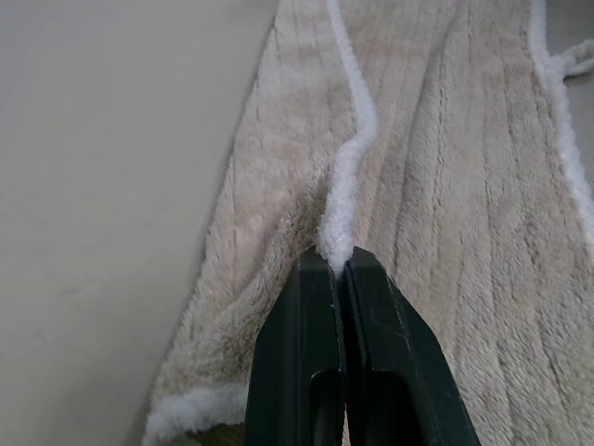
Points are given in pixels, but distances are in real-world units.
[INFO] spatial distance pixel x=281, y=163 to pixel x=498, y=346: 87 millimeters
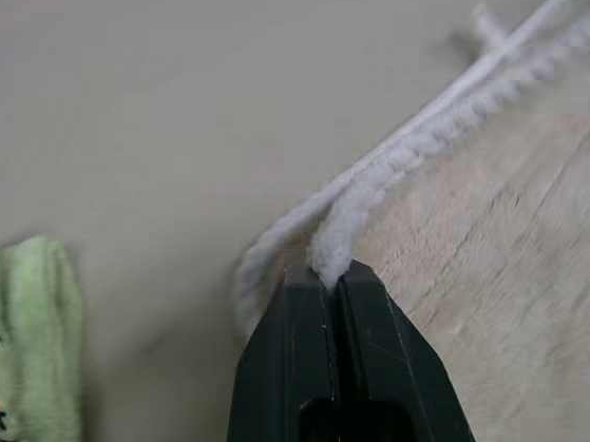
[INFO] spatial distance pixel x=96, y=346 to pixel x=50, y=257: 44 millimeters
